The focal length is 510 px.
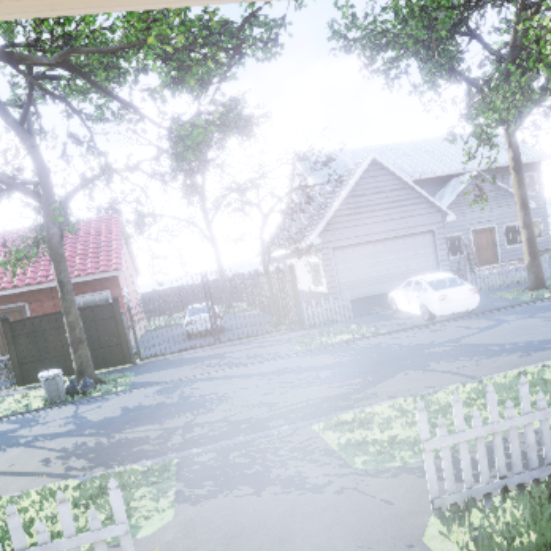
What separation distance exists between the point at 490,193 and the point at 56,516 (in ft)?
93.6

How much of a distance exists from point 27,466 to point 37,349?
997cm

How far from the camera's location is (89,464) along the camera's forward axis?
28.9 feet

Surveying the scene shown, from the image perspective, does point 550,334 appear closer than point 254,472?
No

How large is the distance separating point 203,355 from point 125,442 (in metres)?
8.57

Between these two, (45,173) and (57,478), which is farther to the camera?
(45,173)

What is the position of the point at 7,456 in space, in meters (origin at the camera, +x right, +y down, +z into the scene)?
(-5.46, 3.76, 10.28)

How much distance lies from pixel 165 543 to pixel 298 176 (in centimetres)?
3194

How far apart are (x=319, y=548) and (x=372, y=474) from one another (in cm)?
159

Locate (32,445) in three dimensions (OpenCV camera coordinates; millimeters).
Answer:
(-5171, 3697, 10752)

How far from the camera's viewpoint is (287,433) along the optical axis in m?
8.48

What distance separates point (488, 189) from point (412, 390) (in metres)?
23.1

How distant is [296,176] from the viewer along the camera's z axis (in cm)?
3609

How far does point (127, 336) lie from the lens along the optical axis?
1913cm

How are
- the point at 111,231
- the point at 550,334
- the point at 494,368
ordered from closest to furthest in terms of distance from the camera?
the point at 494,368 → the point at 550,334 → the point at 111,231

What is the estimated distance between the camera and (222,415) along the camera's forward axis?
33.9 feet

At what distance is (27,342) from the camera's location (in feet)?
60.6

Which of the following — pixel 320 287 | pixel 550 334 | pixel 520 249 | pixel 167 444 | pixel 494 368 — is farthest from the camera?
pixel 520 249

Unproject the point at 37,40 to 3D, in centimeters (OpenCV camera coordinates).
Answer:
(-690, -671, 1585)

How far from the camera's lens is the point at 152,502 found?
648cm

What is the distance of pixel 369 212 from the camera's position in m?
22.8

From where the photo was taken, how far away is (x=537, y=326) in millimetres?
13132

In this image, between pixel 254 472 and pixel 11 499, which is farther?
pixel 11 499
